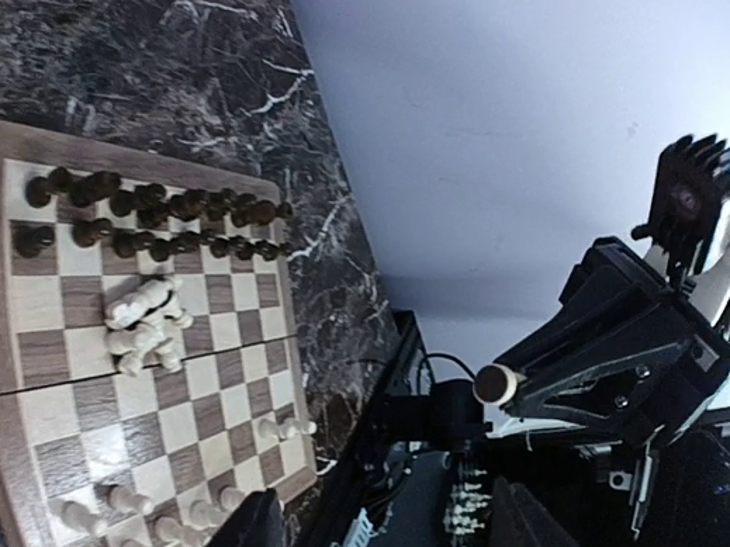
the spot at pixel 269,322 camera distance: 16.0 in
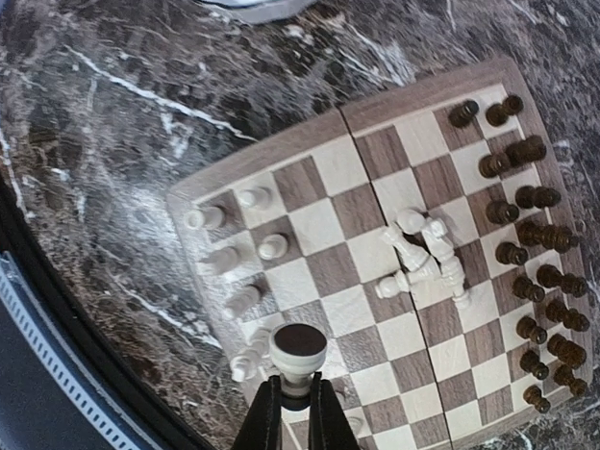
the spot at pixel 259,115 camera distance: 9.6 in
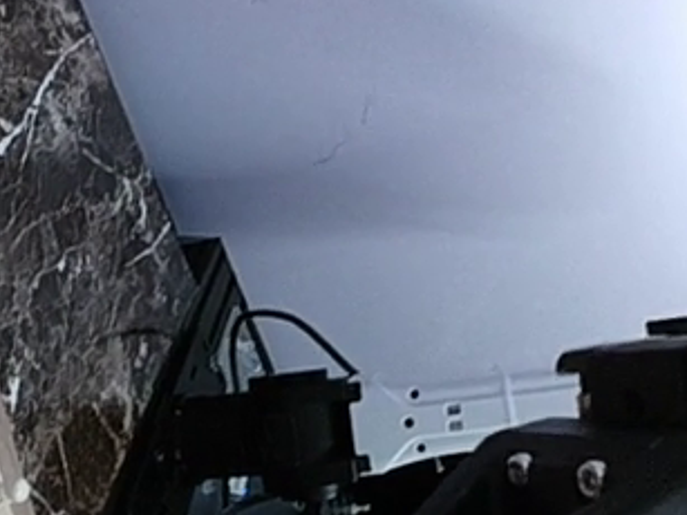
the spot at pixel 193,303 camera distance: 25.1 in
